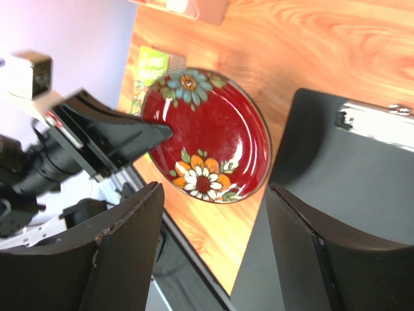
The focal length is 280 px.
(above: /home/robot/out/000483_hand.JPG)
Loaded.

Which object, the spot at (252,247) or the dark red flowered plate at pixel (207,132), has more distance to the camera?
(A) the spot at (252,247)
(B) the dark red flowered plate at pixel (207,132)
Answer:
(A) the spot at (252,247)
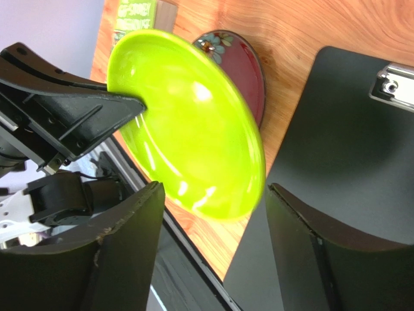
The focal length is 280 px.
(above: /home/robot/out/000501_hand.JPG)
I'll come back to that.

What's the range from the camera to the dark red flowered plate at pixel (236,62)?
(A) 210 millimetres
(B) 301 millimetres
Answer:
(B) 301 millimetres
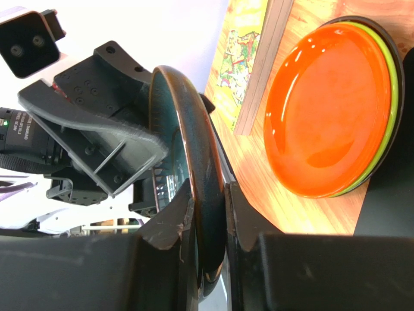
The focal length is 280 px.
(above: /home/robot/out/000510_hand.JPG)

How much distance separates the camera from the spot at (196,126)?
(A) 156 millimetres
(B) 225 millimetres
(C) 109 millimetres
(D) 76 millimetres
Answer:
(C) 109 millimetres
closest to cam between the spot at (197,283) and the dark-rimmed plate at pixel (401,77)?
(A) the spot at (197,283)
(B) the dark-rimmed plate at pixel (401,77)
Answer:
(A) the spot at (197,283)
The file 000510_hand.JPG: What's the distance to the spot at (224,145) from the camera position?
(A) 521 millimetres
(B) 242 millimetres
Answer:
(A) 521 millimetres
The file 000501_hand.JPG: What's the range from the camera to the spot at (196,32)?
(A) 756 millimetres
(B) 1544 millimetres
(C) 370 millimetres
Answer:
(C) 370 millimetres
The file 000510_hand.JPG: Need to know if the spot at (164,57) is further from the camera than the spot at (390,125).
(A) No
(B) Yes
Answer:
(B) Yes
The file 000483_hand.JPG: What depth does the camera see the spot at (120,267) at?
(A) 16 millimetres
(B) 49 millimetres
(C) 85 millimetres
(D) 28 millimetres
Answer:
(C) 85 millimetres
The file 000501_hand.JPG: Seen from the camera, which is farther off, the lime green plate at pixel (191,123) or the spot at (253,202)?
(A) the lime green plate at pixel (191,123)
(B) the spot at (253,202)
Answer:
(A) the lime green plate at pixel (191,123)
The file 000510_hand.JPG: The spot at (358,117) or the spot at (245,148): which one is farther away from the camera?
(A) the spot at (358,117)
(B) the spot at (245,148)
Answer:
(B) the spot at (245,148)
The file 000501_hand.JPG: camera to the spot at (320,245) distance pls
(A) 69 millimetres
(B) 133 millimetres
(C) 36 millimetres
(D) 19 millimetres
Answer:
(A) 69 millimetres
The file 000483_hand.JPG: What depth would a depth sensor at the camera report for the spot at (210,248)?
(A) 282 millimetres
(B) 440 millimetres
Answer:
(B) 440 millimetres
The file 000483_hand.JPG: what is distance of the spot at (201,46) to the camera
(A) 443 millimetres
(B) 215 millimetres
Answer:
(A) 443 millimetres
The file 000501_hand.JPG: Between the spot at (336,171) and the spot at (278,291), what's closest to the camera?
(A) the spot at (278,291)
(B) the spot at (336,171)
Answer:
(B) the spot at (336,171)
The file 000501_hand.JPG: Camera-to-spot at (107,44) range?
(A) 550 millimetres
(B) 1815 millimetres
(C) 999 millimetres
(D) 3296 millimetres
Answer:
(A) 550 millimetres
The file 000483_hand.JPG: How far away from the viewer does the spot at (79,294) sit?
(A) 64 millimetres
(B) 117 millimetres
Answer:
(A) 64 millimetres
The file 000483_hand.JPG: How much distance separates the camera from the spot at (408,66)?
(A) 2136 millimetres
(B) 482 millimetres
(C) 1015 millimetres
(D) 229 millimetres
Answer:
(D) 229 millimetres
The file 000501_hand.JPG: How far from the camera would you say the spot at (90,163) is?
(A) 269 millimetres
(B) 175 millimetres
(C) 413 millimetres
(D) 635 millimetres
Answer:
(D) 635 millimetres
